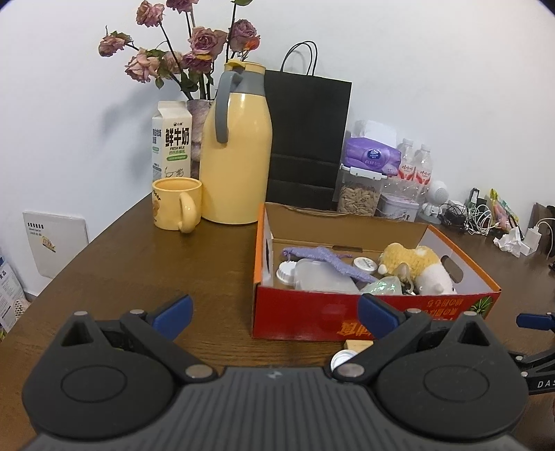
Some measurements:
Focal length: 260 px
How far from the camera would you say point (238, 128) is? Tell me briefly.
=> Roughly 42.1 centimetres.
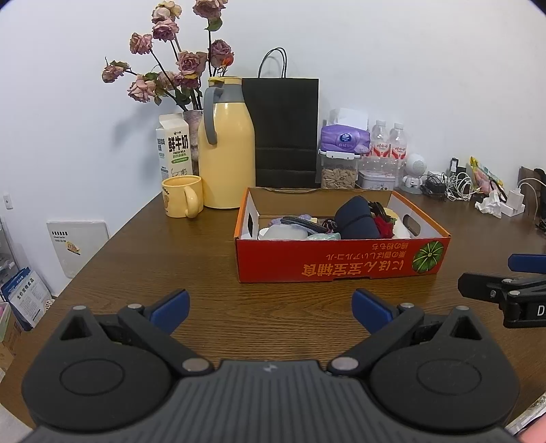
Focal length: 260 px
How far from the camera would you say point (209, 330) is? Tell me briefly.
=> Roughly 27.0 centimetres.
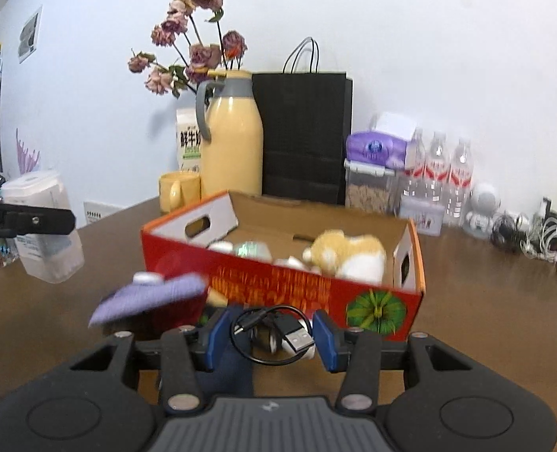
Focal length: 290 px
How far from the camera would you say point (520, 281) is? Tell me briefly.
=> Roughly 40.0 centimetres.
